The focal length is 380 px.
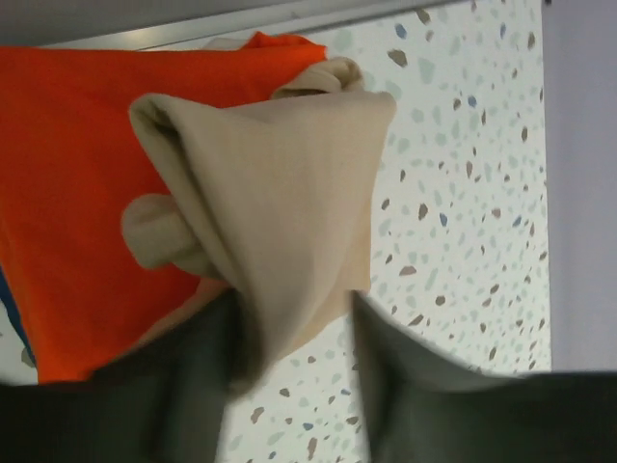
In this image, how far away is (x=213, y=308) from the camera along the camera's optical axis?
0.117m

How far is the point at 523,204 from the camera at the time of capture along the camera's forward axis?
54.1cm

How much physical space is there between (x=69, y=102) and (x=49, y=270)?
0.322 ft

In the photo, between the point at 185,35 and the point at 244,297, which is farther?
the point at 185,35

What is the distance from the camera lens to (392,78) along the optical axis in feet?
1.271

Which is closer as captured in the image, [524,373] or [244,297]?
[244,297]

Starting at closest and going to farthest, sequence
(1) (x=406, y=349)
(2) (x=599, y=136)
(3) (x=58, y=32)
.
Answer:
(1) (x=406, y=349) → (3) (x=58, y=32) → (2) (x=599, y=136)

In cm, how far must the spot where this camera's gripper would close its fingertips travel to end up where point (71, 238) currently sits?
15.7

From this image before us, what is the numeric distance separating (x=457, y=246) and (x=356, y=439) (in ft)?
0.915

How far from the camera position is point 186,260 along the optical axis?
13.6cm

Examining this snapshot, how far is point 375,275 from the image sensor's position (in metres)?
0.431

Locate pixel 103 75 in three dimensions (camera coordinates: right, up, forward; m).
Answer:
(-0.123, 0.093, 0.217)

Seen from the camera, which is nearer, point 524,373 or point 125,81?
point 125,81

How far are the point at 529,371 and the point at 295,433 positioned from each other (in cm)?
46.0

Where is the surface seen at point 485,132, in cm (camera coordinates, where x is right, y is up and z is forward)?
(21.5, 12.9, 47.1)

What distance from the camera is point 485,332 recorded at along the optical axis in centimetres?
56.1

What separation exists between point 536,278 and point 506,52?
13.64 inches

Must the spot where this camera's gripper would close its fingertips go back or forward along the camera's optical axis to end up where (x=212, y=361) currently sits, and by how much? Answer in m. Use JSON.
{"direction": "back", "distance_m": 0.048}

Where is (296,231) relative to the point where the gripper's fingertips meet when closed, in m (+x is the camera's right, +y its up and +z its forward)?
(0.001, 0.026, 0.009)

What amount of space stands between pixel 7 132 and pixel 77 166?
36 millimetres

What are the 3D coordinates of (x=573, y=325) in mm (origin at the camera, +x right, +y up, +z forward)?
(443, -156, 637)

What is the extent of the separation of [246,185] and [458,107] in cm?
38.3

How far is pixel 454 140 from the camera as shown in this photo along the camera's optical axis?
44.8cm

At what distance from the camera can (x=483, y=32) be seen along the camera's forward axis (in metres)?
0.435

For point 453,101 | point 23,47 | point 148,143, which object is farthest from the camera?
point 453,101

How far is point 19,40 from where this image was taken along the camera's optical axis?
9.35 inches

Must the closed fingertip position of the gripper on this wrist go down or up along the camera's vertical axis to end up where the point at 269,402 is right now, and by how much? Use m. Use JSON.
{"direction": "down", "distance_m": 0.154}
